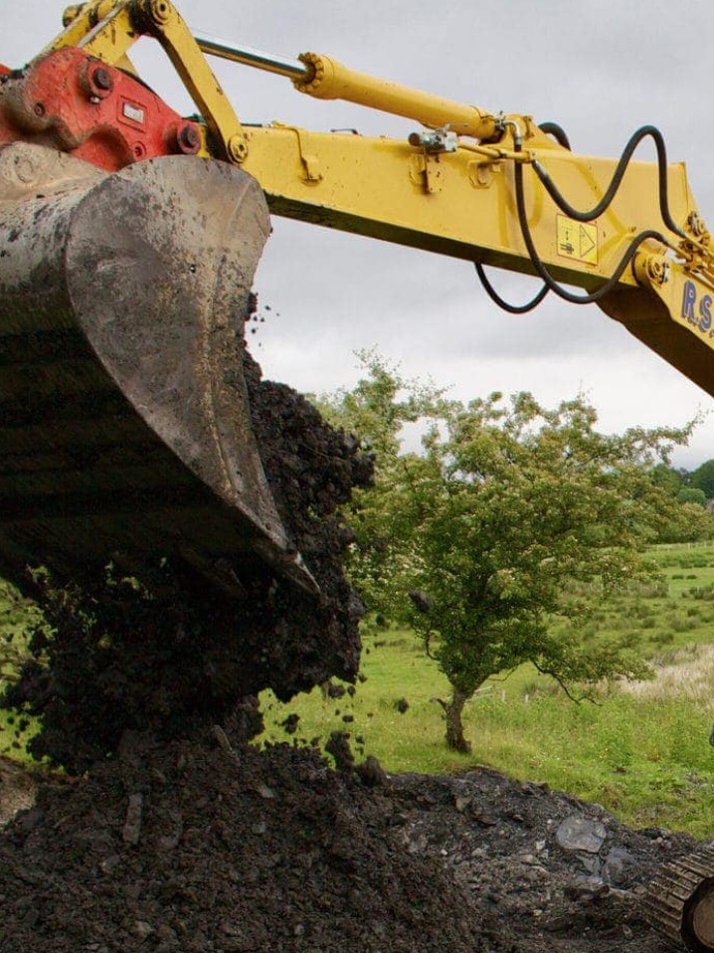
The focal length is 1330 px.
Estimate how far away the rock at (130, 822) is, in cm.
611.7
